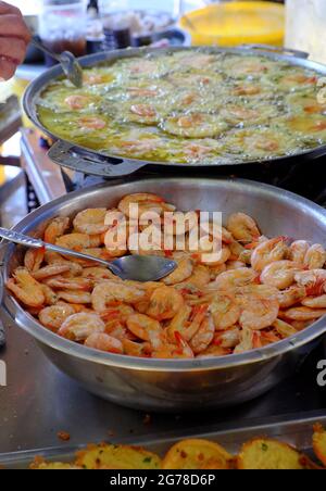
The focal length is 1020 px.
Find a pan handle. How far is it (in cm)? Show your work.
Position in the image: (91, 161)
Endpoints: (48, 152), (143, 166)
Apparent size = √((143 − 48)² + (166 − 152)²) = 96 px
Physical size ≈ 11.2 cm
Distance from the camera = focal length × physical size ÷ apparent size = 1020 × 11.2 ÷ 96 = 119.0 cm
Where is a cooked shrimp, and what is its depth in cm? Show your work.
Position in the image: (143, 204)
Endpoints: (118, 203), (174, 206)
Apparent size = √((174 − 118)² + (206 − 203)²) = 56 px
Physical size ≈ 6.4 cm
Distance from the camera = focal length × physical size ÷ apparent size = 1020 × 6.4 ÷ 56 = 116.6 cm
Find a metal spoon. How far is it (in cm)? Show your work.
Position in the image: (64, 63)
Endpoints: (34, 37), (82, 79)
Apparent size = √((82 − 34)² + (79 − 37)²) = 64 px
Physical size ≈ 9.2 cm
Distance from the camera = focal length × physical size ÷ apparent size = 1020 × 9.2 ÷ 64 = 146.6 cm
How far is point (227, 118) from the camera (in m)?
1.358
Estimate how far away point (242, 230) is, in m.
1.155
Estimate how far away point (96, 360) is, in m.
0.937
